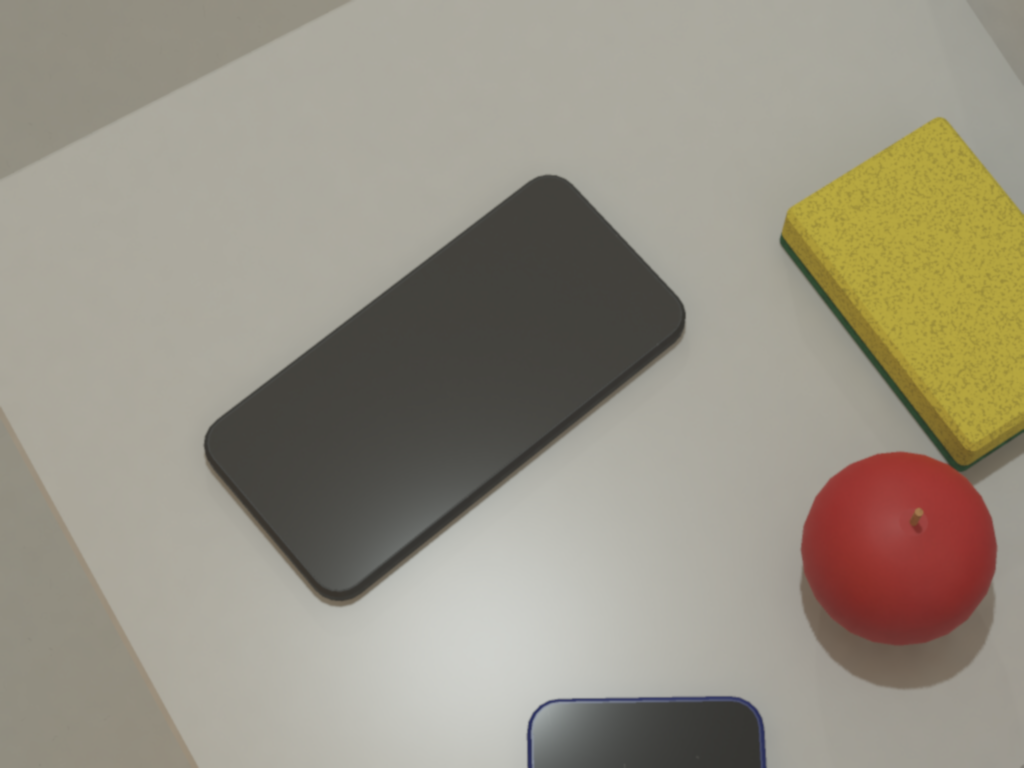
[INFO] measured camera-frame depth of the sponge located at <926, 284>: 31 in
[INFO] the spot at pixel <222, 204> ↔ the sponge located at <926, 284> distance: 10 in
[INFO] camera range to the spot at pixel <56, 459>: 31 in
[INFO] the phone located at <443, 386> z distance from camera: 31 in
